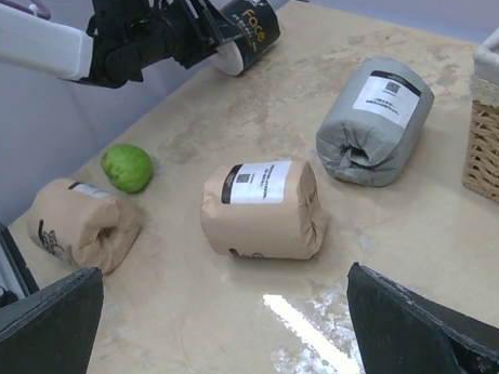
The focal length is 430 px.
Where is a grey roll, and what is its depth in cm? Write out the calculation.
Position in the image: (376, 120)
Opposite edges: (345, 181), (404, 63)
Size in the image = √((404 - 345)² + (181 - 63)²) = 132 px
Physical size ≈ 15.1 cm
Distance from the camera = focal length · physical size / size in the image = 430 · 15.1 / 132 = 49.2 cm
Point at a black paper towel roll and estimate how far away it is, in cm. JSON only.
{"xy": [250, 28], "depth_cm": 70.5}
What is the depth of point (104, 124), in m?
0.789
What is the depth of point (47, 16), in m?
0.500
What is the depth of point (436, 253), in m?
0.450
